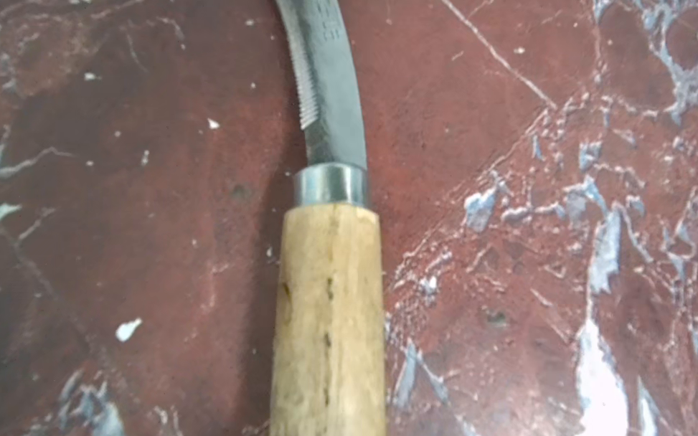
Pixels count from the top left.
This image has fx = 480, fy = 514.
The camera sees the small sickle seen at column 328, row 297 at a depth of 4 inches.
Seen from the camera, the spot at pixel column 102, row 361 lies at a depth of 4 inches.
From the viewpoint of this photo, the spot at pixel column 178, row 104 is 5 inches away.
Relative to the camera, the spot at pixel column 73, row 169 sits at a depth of 4 inches.
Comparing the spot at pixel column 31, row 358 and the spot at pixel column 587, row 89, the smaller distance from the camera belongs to the spot at pixel column 31, row 358.
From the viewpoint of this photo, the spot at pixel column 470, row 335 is 4 inches away.
